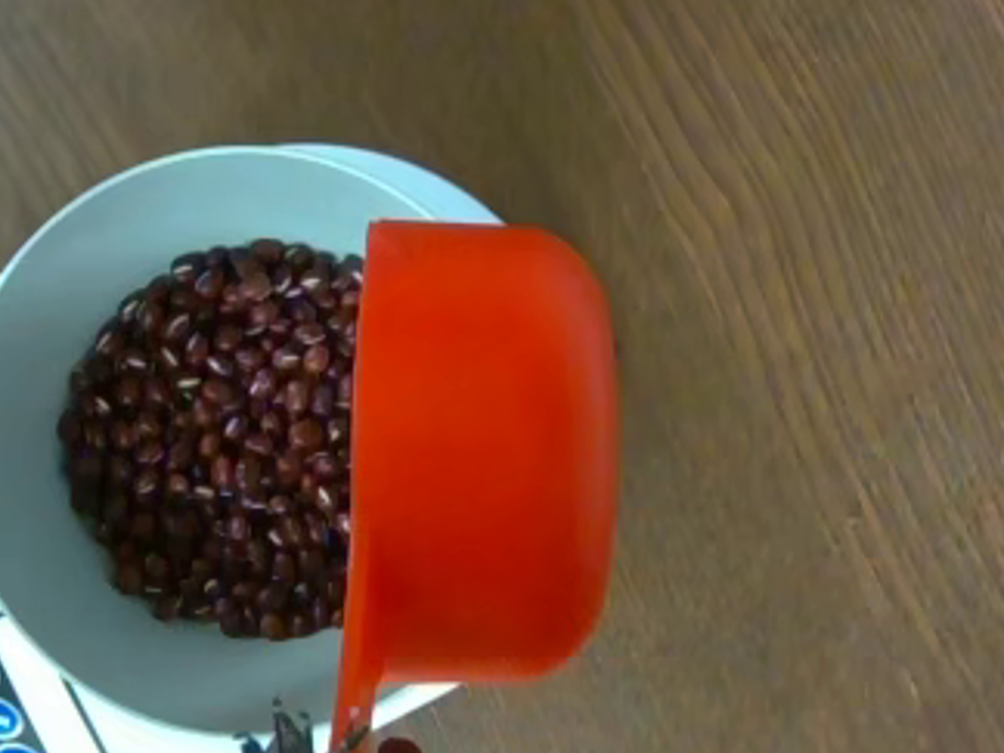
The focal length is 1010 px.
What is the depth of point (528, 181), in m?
0.288
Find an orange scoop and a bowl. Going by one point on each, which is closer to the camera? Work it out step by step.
Orange scoop: pixel (481, 503), depth: about 9.6 cm
Bowl: pixel (227, 193), depth: about 22.0 cm
Depths: 9.6 < 22.0
Answer: orange scoop
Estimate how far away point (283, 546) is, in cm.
24.0
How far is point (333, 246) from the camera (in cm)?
24.0
